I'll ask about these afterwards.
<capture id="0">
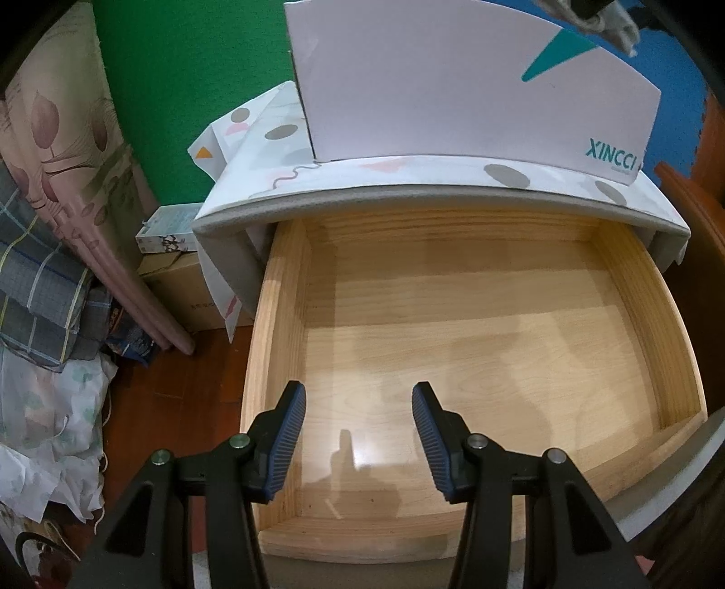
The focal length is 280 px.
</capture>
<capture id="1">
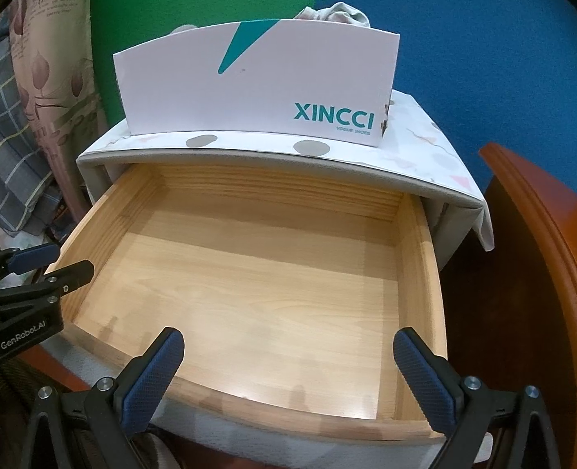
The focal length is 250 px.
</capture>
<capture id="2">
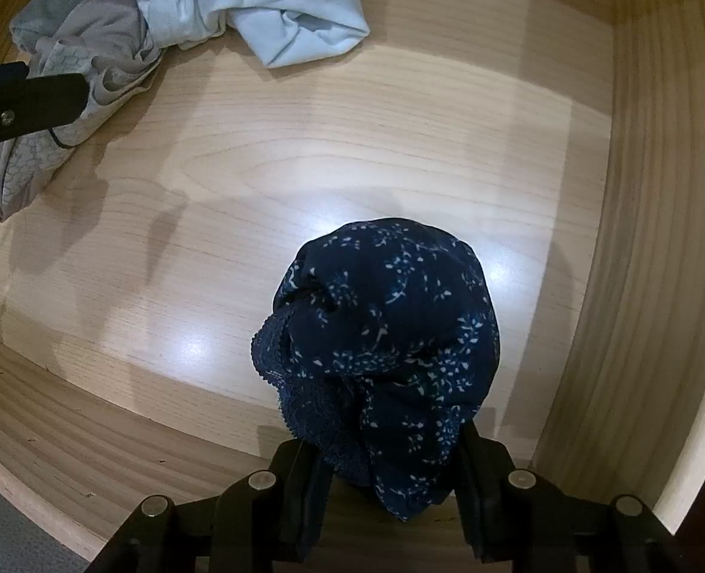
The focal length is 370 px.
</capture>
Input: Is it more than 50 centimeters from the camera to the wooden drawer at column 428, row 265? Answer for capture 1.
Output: No
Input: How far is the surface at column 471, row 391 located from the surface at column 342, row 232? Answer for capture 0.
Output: The 3D distance between the surface at column 471, row 391 and the surface at column 342, row 232 comes to 18.9 centimeters.
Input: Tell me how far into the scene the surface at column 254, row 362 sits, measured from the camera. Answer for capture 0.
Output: Along the camera's viewing axis, the surface at column 254, row 362 is 15.3 centimeters out.
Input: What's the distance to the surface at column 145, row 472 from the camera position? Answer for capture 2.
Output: The surface at column 145, row 472 appears at a camera distance of 9.7 centimeters.
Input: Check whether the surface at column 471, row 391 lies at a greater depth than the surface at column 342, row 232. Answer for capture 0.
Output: No
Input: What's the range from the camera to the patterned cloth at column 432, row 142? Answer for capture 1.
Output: Along the camera's viewing axis, the patterned cloth at column 432, row 142 is 23.3 centimeters out.
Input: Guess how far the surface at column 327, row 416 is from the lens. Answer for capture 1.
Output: In camera coordinates, the surface at column 327, row 416 has a depth of 11.8 centimeters.
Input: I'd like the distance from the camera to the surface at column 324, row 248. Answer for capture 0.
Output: The z-distance from the camera to the surface at column 324, row 248 is 28.3 centimeters.
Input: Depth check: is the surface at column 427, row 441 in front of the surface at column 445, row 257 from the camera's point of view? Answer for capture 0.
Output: Yes
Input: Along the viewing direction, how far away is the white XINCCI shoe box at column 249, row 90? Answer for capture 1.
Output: In camera coordinates, the white XINCCI shoe box at column 249, row 90 has a depth of 19.0 centimeters.
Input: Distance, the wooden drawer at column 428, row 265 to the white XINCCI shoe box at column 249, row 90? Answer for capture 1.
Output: The estimated distance from the white XINCCI shoe box at column 249, row 90 to the wooden drawer at column 428, row 265 is 21.6 centimeters.
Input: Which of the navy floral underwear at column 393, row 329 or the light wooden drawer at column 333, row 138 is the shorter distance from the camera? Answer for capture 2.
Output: Measured from the camera, the closer of the navy floral underwear at column 393, row 329 and the light wooden drawer at column 333, row 138 is the navy floral underwear.
